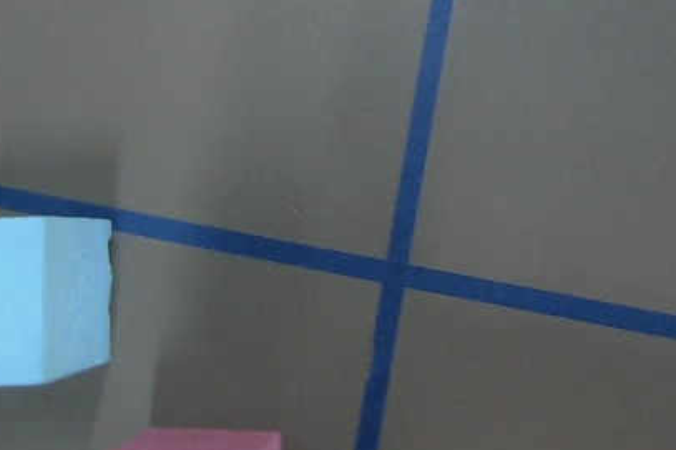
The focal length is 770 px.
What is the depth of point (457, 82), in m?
0.346
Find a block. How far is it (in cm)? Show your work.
Location: (5, 306)
Edge pixels: (3, 218), (3, 384)
Size in the image = 384 - 218 = 166 px
Real size ≈ 6.2 cm
Distance = focal length * real size / size in the image = 770 * 6.2 / 166 = 28.8 cm
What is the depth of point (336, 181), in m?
0.343
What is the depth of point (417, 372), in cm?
32.8
